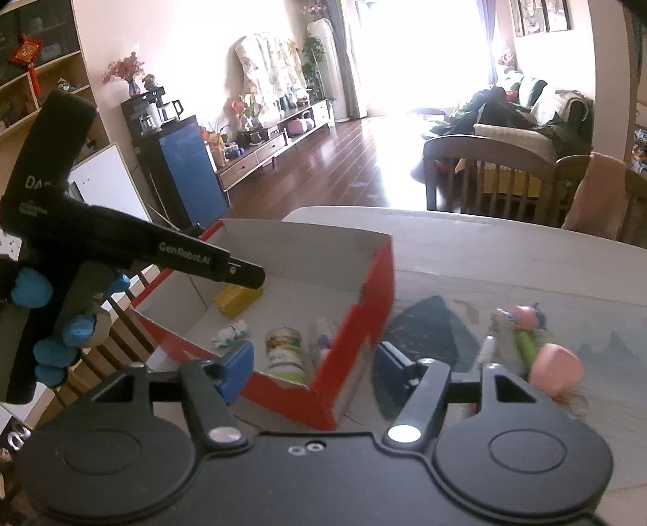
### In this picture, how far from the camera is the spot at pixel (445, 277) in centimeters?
43.7 centimetres

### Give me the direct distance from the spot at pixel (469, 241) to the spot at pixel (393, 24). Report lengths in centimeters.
471.2 centimetres

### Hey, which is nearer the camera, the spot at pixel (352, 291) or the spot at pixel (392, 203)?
The spot at pixel (352, 291)

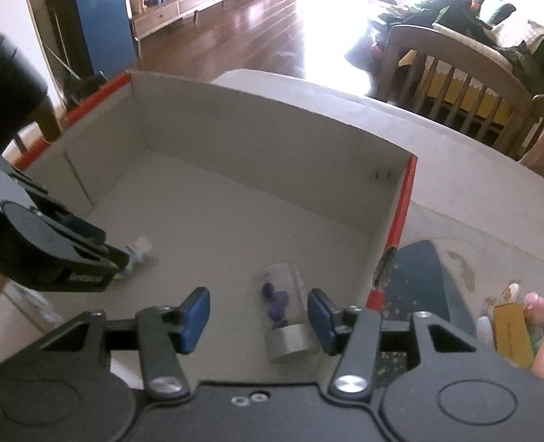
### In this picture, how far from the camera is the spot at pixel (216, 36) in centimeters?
233.5 centimetres

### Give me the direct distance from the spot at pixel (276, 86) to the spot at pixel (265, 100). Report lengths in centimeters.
23.3 centimetres

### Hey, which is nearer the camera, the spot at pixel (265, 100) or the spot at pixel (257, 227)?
The spot at pixel (265, 100)

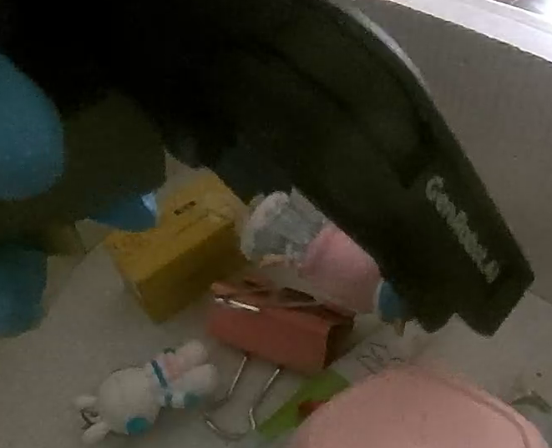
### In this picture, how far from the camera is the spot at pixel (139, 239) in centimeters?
26.1 centimetres

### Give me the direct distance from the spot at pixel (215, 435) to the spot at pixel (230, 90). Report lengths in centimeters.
15.8 centimetres

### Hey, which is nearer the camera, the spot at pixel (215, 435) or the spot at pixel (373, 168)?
The spot at pixel (373, 168)

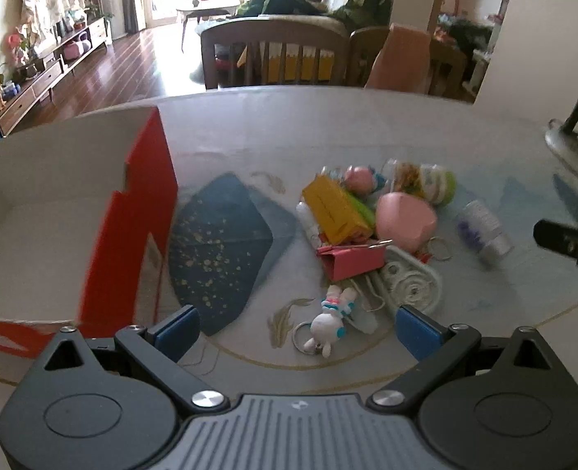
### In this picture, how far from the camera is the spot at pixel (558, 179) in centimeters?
41.7 centimetres

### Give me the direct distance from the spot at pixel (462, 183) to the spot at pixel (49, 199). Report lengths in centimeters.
55.7 centimetres

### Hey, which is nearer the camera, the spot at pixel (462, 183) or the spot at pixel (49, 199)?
The spot at pixel (49, 199)

